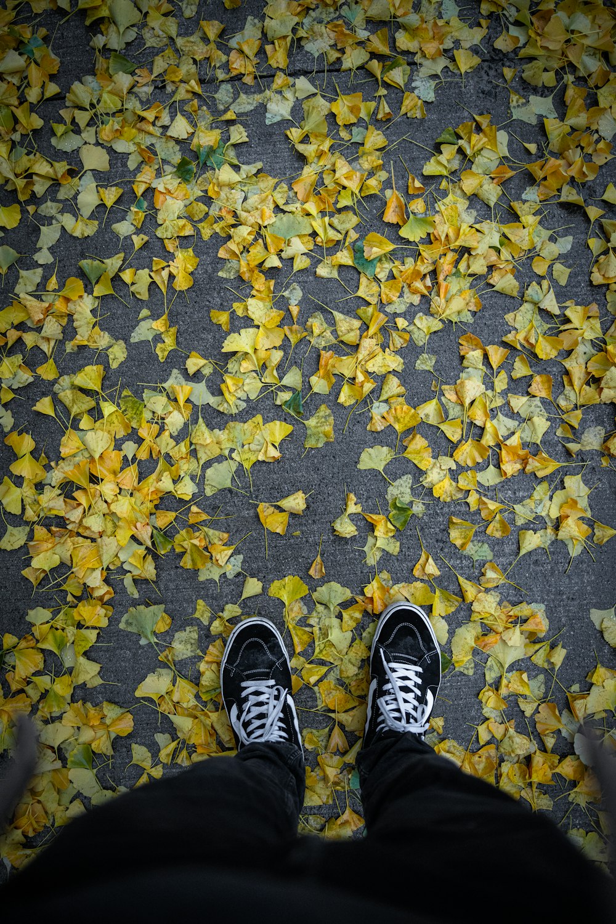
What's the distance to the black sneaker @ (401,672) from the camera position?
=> The camera is 91.3 centimetres from the black sneaker @ (401,672).
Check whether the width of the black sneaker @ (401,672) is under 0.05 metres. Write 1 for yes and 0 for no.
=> 0
